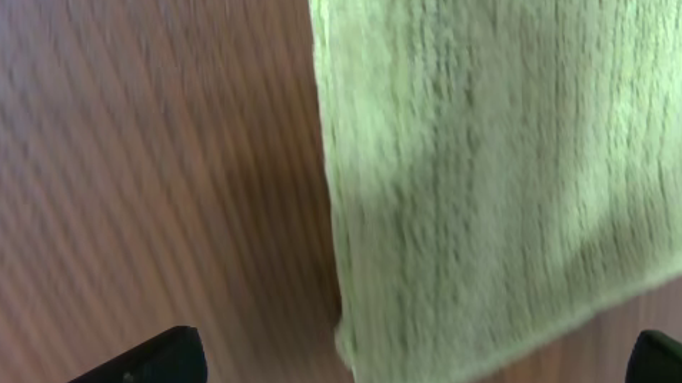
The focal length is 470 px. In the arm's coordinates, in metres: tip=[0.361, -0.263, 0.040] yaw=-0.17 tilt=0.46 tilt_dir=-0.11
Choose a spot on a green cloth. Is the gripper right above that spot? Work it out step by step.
Green cloth: pixel (532, 60)
Where the gripper would land: (334, 241)
Offset right in the picture ≈ 0.062 m
Offset up in the picture ≈ 0.048 m
Picture right, in the arm's axes = (cos(yaw), sin(yaw)) = (cos(-0.17), sin(-0.17)) = (0.986, -0.169)
Picture up, in the arm's axes = (-sin(yaw), cos(yaw)) = (0.169, 0.986)
Move = offset right * picture right + offset up * picture up = 0.062 * (0.986, -0.169) + 0.048 * (0.169, 0.986) = (0.069, 0.037) m
New position = tip + move = (0.361, -0.263) + (0.069, 0.037) = (0.430, -0.226) m
Distance to move = sqrt(0.069^2 + 0.037^2) = 0.078 m
Lined up (within 0.02 m)? 0.078 >= 0.02, so no
